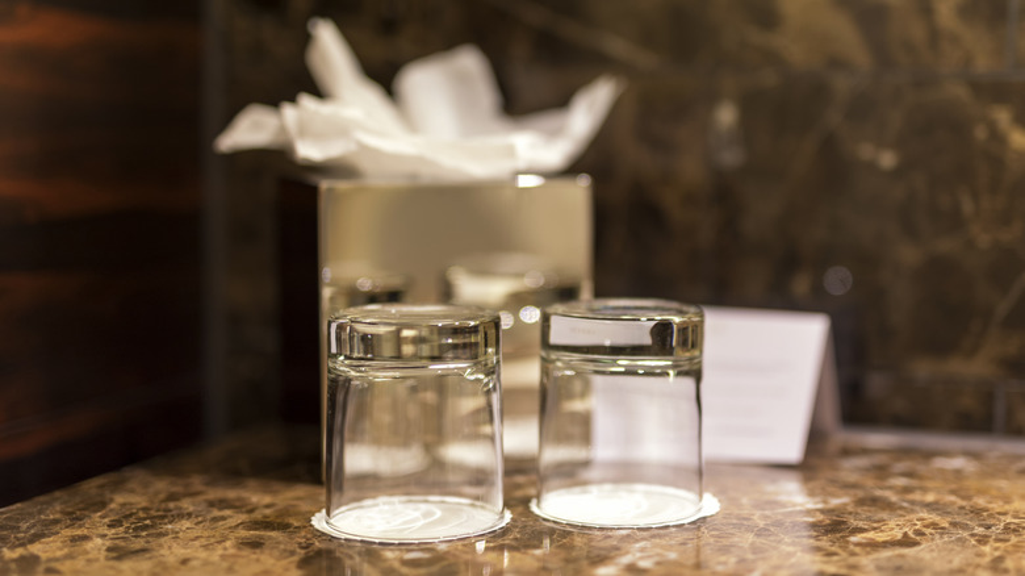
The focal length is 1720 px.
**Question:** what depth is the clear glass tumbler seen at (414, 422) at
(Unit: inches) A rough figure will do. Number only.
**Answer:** 31

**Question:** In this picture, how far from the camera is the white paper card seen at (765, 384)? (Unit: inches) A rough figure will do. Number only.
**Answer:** 33

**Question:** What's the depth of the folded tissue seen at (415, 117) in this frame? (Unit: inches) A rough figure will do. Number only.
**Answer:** 33

